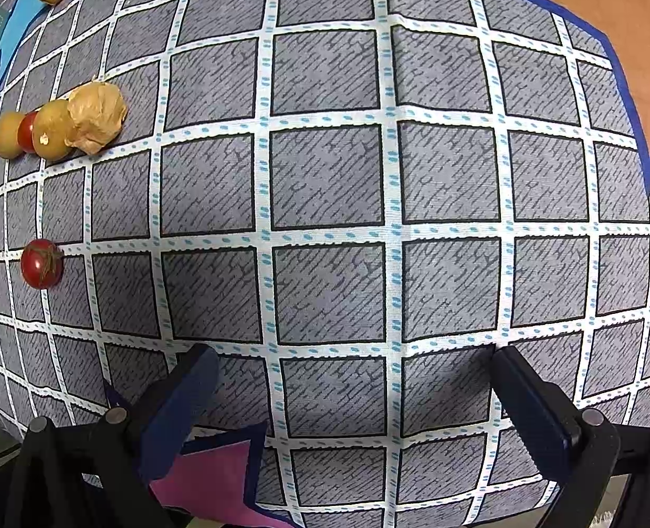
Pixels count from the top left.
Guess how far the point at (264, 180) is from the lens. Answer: About 12.4 centimeters.
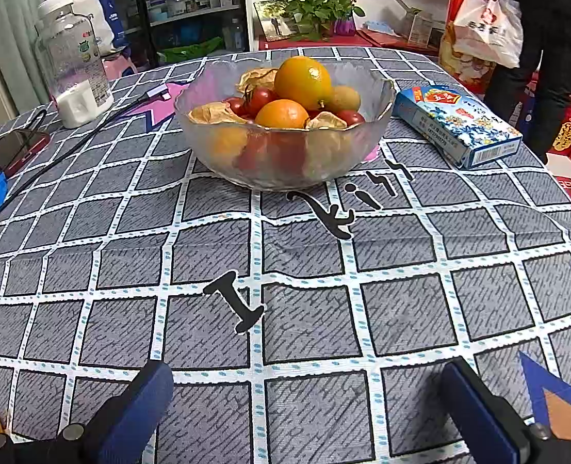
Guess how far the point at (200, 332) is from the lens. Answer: About 11.9 centimeters.
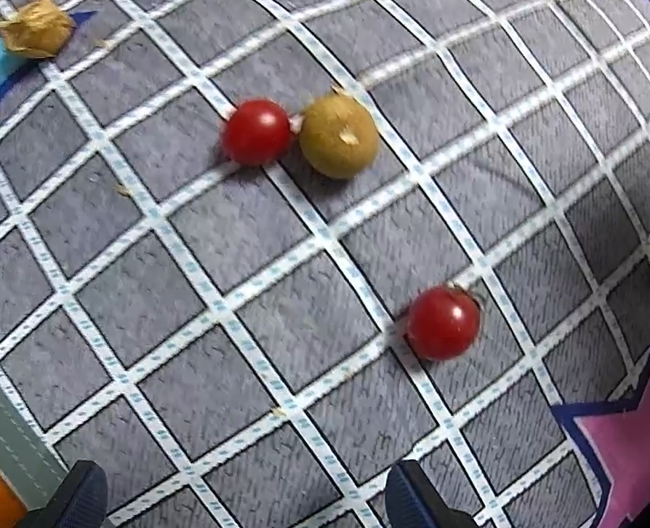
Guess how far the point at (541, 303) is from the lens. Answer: About 14.9 centimeters.
